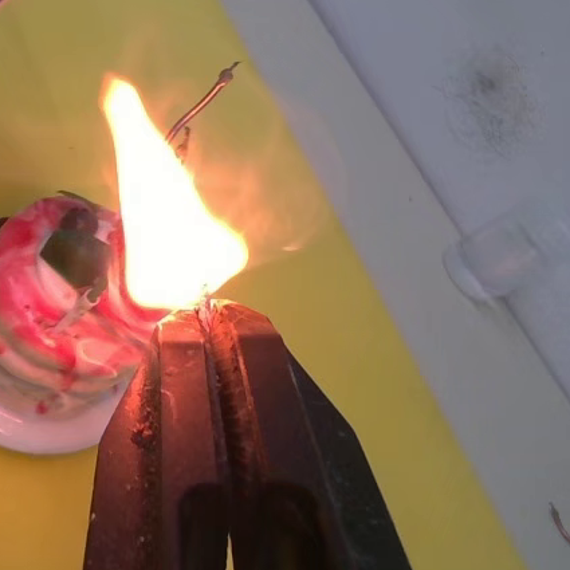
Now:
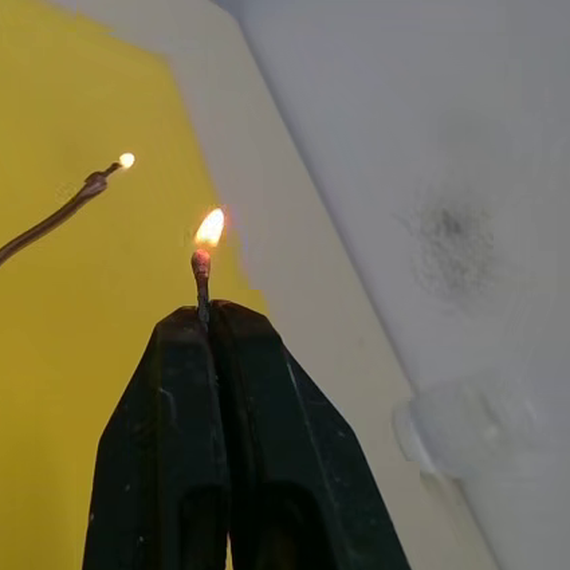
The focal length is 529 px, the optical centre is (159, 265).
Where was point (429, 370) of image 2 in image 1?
[475, 217]
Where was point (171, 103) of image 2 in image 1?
[216, 17]
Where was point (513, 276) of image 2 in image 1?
[545, 119]
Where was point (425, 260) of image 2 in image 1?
[463, 120]
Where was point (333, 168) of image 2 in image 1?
[368, 50]
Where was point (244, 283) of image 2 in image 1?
[303, 160]
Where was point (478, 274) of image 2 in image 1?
[513, 123]
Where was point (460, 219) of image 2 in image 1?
[493, 75]
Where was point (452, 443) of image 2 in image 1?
[497, 269]
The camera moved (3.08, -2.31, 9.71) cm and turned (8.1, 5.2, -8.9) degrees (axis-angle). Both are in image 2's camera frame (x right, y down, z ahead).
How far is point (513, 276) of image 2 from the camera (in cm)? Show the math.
In image 1: (545, 119)
Lens distortion: too large to triangulate
Estimated depth ≈ 48.8 cm
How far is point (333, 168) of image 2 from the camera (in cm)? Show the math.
In image 1: (368, 50)
Lens distortion: small
Corrected for the turn = (368, 50) rotated by (-8.1, -5.2, 8.9) degrees = (330, 166)
Shift in x = 330 - 333 = -3 px, too small to triangulate
Estimated depth ≈ 65.3 cm
